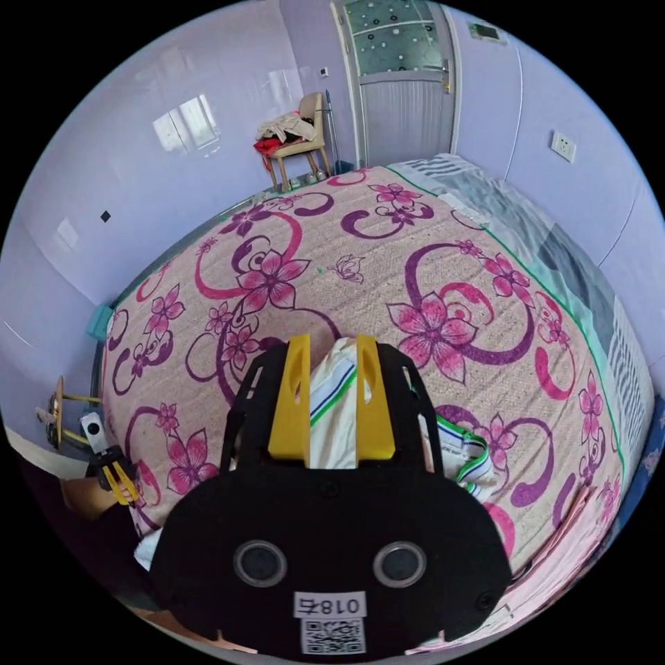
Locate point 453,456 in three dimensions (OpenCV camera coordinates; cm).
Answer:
(13.4, 13.1, 17.4)

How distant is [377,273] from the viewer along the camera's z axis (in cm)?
29.9

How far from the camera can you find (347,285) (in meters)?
0.30

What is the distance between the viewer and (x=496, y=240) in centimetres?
31.7

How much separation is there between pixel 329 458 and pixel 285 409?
158mm

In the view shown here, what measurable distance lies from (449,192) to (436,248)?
0.964ft

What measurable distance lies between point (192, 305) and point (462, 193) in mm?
761

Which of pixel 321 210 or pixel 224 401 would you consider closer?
pixel 224 401

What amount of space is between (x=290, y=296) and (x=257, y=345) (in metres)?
0.09

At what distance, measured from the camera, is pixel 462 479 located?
0.517ft

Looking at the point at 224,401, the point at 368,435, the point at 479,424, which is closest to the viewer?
the point at 368,435

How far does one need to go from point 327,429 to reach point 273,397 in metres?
0.15

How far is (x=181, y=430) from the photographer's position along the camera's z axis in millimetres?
233

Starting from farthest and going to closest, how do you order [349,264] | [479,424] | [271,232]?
[271,232] → [349,264] → [479,424]

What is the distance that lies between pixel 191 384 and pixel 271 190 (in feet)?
6.82

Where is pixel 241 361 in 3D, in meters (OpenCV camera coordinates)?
(-0.138, 0.033, 0.270)

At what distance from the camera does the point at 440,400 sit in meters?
0.21

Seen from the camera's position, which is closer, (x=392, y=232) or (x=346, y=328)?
(x=346, y=328)

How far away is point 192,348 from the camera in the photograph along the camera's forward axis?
0.29 metres

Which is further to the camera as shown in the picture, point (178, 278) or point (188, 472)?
point (178, 278)

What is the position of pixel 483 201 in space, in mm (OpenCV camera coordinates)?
(440, -407, 391)

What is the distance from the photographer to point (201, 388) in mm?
261

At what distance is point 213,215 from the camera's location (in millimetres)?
1518
